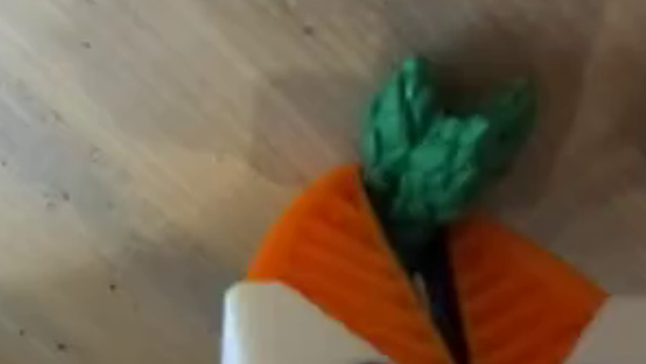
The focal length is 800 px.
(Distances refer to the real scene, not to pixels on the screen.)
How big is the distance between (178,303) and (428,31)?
0.103 metres

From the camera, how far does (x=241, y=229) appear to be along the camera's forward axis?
0.213m

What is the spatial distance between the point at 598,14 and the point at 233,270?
0.359ft

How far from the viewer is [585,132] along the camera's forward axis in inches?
7.83

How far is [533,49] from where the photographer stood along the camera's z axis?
188 millimetres

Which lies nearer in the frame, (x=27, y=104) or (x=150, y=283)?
(x=27, y=104)

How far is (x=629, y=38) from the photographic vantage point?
187 mm

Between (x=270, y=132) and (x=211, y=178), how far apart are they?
2.1cm

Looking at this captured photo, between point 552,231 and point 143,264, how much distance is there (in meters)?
0.109

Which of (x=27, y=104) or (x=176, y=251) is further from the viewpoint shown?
(x=176, y=251)

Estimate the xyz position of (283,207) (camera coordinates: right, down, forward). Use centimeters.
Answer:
(-1.1, 0.7, 20.9)

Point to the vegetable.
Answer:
(443,150)

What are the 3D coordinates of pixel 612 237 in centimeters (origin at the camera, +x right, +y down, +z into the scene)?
(7.2, 1.4, 21.5)

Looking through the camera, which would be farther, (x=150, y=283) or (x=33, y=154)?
(x=150, y=283)

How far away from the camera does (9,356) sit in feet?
0.781

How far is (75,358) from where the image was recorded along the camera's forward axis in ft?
0.783

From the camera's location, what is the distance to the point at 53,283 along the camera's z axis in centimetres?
22.2

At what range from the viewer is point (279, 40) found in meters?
0.185
